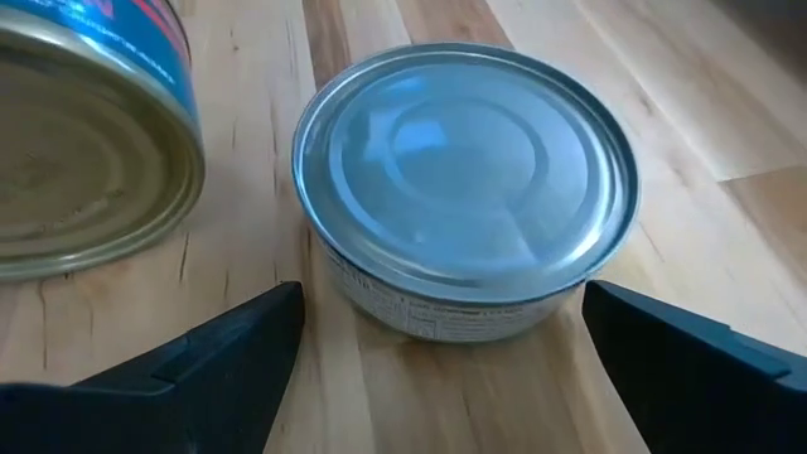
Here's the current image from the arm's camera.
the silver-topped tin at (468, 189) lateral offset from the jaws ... right by 0.3 cm
